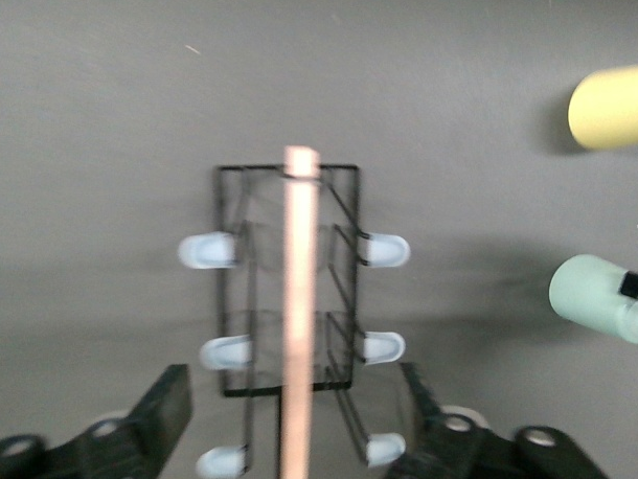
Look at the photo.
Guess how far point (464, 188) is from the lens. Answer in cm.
40.6
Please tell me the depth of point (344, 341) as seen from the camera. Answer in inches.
16.5
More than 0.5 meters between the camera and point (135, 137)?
No.
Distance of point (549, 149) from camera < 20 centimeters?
No.
